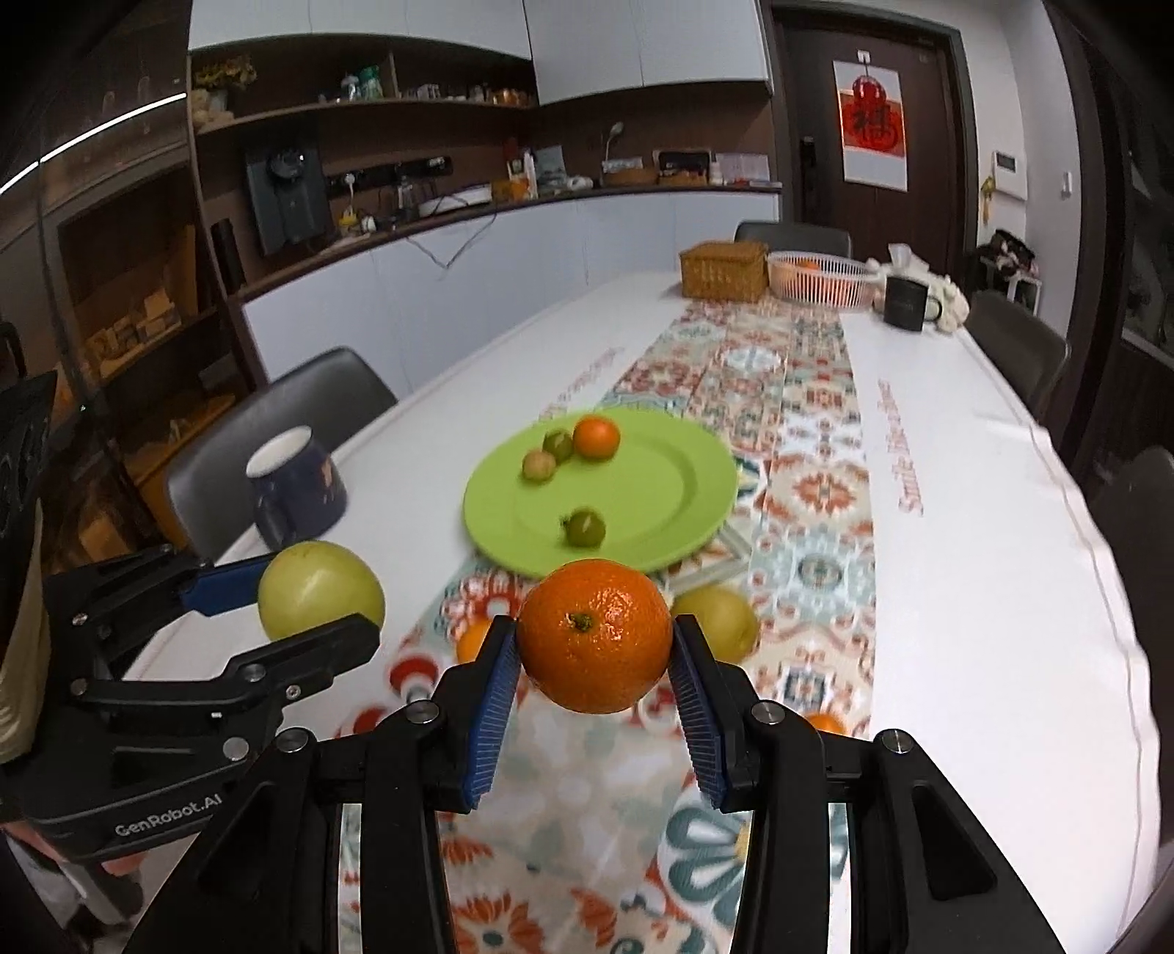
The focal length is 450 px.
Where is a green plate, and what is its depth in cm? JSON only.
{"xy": [666, 492], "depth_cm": 35.4}
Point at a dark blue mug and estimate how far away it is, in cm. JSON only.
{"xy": [299, 494], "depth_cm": 34.6}
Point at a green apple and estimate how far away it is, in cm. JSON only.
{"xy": [315, 581], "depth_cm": 12.5}
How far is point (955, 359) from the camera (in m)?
0.54
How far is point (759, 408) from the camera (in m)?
0.45
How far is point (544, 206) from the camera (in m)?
1.50
